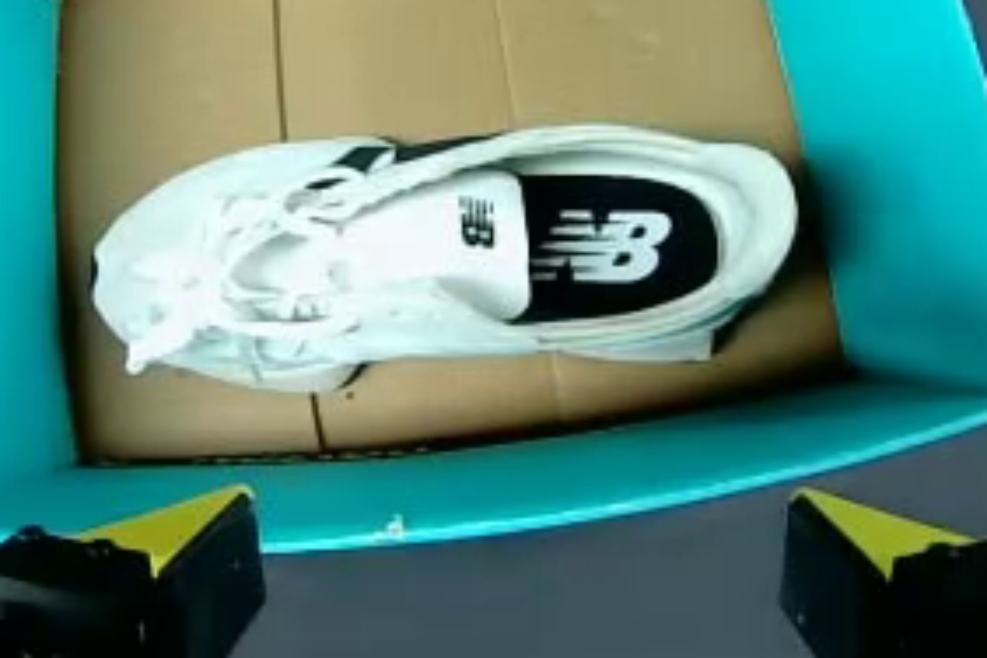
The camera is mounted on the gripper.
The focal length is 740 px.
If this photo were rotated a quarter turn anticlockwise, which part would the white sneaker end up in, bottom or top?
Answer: bottom
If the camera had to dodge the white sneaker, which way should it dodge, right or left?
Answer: right
